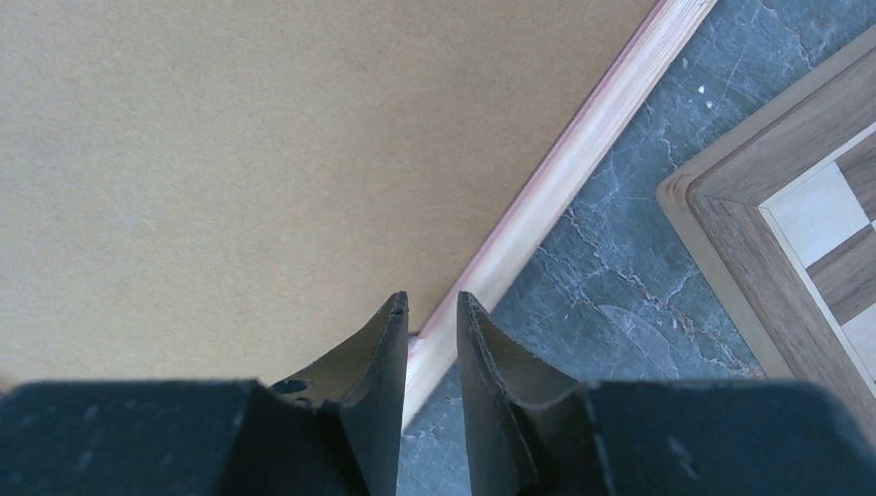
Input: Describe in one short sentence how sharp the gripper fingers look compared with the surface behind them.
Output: The gripper fingers look somewhat blurry, while the surface behind them is sharper.
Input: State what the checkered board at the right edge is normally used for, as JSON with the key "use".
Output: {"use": "playing board games such as chess or checkers"}
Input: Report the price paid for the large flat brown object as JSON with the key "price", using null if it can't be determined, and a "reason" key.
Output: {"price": null, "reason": "The photo does not show what was paid for it."}
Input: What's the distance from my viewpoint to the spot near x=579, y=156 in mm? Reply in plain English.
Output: The spot near x=579, y=156 sits about 176 millimeters away.
